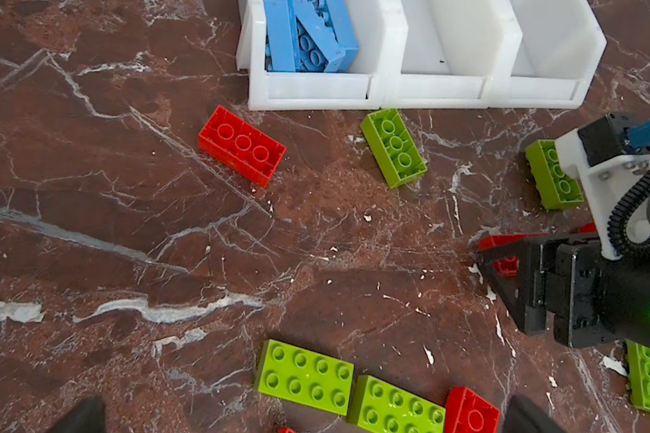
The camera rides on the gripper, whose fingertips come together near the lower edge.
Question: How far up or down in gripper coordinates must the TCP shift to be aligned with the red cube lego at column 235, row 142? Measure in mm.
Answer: 43 mm down

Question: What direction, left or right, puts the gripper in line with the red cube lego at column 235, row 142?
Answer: left

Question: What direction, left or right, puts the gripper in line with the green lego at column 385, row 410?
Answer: right

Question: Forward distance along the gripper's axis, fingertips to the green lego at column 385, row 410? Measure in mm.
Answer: 140 mm

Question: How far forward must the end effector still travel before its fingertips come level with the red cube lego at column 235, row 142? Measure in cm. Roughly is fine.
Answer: 26 cm

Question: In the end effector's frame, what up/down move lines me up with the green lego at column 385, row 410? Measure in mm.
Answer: 184 mm down

